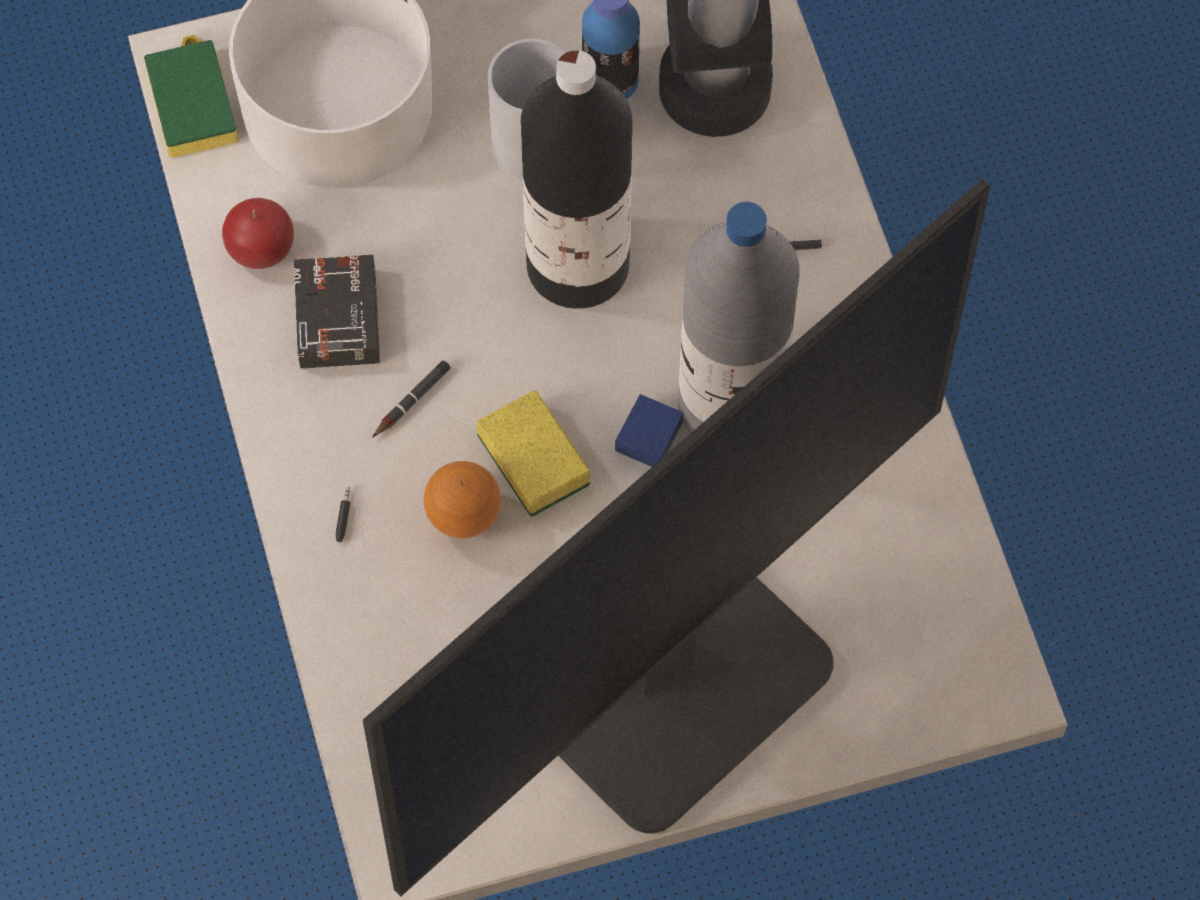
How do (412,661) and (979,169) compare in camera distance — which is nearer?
(412,661)

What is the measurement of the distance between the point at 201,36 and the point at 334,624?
1.886ft

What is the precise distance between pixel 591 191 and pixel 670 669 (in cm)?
38.4

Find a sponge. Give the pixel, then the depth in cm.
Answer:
[191, 98], 277.7 cm

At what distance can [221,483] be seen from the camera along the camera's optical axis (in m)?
3.421

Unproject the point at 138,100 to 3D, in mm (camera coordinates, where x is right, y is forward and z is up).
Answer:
(-520, 3624, 393)

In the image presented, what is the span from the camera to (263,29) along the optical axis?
2.785 metres

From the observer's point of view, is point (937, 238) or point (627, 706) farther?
point (627, 706)

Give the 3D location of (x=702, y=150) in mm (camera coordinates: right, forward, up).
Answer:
(89, 2784, 259)

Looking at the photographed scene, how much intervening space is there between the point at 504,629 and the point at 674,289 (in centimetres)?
65.0

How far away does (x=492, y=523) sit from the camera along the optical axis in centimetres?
260.7

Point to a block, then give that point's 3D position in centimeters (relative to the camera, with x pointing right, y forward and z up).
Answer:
(648, 431), at (4.0, 264.7, 1.5)

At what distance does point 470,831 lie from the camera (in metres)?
2.422

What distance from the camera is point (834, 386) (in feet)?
7.588

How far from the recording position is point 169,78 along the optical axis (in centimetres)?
278.6

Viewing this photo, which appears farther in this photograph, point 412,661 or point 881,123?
point 881,123

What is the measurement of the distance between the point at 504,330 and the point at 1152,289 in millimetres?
1066

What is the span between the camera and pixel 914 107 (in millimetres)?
3622

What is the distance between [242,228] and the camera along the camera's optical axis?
269.0 cm
